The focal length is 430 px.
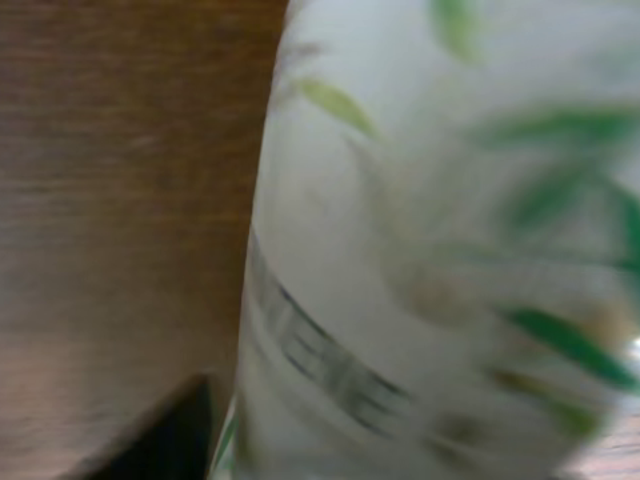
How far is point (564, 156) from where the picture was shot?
79 mm

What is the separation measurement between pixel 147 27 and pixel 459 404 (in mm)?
97

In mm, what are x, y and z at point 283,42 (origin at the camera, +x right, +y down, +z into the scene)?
(-6, -34, 74)

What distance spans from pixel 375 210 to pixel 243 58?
0.117ft

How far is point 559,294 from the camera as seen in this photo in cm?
9.0

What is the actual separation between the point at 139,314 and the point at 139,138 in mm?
40

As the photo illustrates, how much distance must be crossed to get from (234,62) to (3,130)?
1.71 inches

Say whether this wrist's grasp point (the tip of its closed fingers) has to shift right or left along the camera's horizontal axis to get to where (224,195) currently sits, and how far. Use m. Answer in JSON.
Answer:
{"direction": "left", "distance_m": 0.019}

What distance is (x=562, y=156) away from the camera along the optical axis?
0.079 meters

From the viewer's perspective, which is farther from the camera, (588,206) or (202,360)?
(202,360)

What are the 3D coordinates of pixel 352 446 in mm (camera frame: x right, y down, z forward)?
(7, 43, 90)

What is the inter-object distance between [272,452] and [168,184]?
6.0 cm

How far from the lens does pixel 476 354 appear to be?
0.090 meters

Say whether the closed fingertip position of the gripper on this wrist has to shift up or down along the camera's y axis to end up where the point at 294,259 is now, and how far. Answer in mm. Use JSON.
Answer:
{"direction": "up", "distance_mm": 31}

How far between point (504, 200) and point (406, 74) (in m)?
0.030

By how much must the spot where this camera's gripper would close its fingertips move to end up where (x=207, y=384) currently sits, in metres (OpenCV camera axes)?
(-0.028, 0.002, 0.014)

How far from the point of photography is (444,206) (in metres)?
0.078

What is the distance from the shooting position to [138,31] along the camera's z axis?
2.86 inches

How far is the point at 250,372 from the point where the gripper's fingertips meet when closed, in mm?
17

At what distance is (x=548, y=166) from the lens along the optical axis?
7.9 cm

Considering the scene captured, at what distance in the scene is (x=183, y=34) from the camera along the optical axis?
0.073 metres

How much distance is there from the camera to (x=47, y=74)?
0.242 feet

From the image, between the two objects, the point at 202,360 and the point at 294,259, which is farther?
the point at 202,360

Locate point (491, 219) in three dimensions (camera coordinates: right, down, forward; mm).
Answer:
(32, -4, 80)
